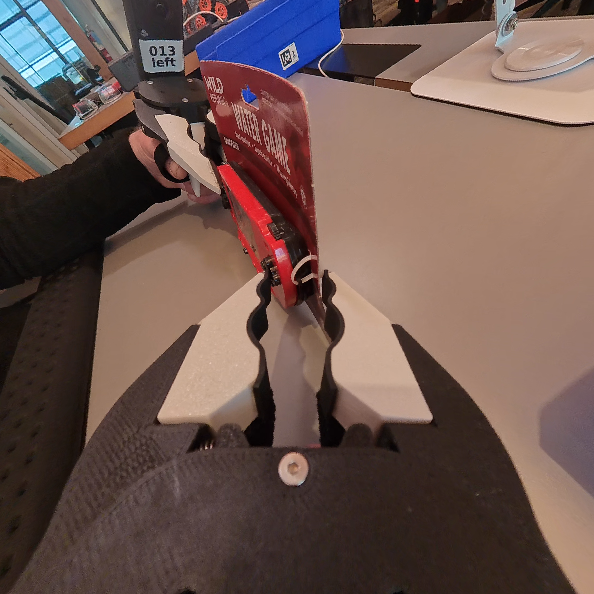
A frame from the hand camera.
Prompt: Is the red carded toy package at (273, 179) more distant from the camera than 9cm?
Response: yes

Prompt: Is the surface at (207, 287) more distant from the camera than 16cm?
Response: yes

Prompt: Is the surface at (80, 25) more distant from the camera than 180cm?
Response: yes

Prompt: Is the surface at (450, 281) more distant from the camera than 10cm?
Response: yes

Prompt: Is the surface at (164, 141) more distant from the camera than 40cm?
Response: no

